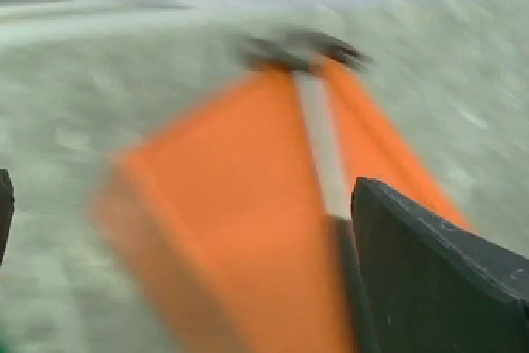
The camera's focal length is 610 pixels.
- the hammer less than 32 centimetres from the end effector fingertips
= Yes.
